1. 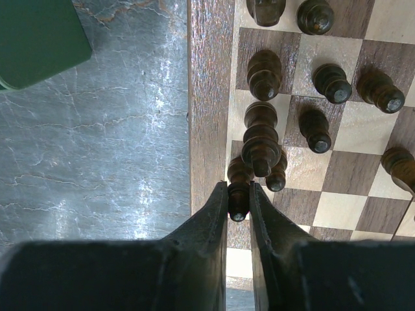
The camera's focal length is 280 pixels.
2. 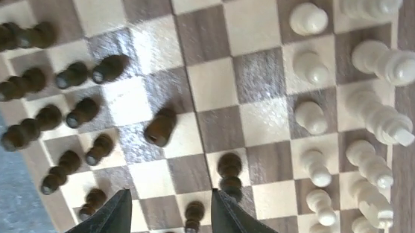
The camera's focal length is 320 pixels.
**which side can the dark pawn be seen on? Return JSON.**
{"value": "left"}

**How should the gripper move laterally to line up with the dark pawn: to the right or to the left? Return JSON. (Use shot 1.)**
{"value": "right"}

